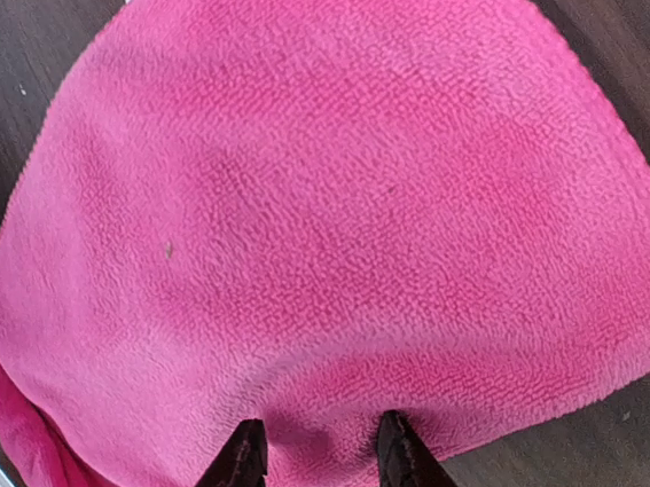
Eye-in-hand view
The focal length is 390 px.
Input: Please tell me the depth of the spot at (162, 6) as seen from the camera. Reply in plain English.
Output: Relative to the camera, the spot at (162, 6) sits at a depth of 8.2cm.
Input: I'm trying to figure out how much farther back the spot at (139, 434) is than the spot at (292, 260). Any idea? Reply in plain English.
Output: Seen from the camera, the spot at (139, 434) lies further off than the spot at (292, 260) by about 3.1cm.
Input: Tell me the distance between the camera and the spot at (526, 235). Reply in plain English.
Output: The estimated depth of the spot at (526, 235) from the camera is 7.5cm.
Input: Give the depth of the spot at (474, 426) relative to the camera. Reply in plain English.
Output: The spot at (474, 426) sits 8.6cm from the camera.
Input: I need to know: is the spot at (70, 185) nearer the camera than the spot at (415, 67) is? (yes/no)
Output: No
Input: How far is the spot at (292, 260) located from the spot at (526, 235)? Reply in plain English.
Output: The direct distance between the spot at (292, 260) and the spot at (526, 235) works out to 5.2cm.
